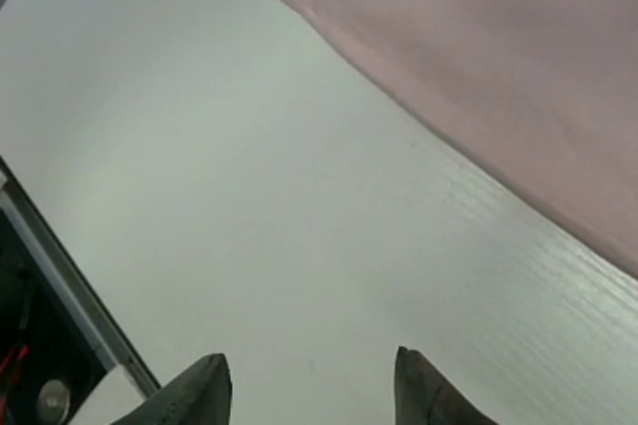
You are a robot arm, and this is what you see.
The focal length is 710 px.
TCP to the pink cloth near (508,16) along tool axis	9 in
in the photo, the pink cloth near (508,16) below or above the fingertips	above
